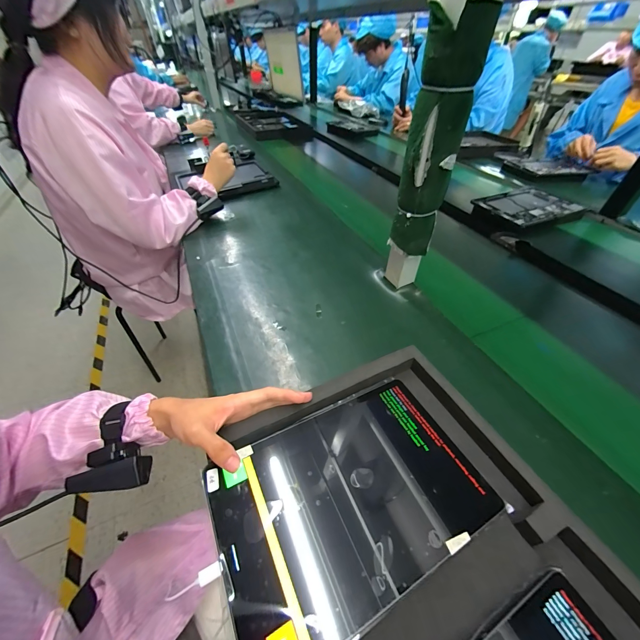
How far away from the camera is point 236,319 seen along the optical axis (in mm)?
493

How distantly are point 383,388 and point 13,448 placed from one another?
415 millimetres

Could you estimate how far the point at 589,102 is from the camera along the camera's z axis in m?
1.046

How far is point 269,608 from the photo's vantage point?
21.0cm

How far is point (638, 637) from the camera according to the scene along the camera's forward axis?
213 mm

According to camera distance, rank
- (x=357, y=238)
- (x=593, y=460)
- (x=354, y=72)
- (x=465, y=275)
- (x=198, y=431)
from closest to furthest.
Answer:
(x=198, y=431) → (x=593, y=460) → (x=465, y=275) → (x=357, y=238) → (x=354, y=72)

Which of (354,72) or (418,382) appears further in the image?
(354,72)

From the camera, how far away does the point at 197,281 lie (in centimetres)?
56.2

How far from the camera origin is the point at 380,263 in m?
0.608

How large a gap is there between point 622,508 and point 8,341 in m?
2.062

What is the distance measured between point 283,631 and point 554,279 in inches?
29.65

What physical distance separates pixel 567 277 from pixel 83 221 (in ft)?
3.620

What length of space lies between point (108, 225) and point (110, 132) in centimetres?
18.6

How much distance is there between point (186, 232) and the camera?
691 millimetres

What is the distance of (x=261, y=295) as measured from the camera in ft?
1.746

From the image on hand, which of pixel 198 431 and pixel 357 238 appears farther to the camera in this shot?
pixel 357 238

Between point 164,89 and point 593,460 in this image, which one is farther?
point 164,89

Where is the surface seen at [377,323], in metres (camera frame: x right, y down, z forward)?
(0.099, 0.006, 0.474)

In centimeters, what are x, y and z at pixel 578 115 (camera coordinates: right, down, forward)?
(100.4, -79.4, 107.9)

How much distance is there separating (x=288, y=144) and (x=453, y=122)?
1175 millimetres

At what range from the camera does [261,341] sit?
0.455 metres

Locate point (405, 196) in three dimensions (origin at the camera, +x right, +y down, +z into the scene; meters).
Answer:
(0.127, -0.184, 0.414)

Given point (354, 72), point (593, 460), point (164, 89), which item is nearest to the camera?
point (593, 460)
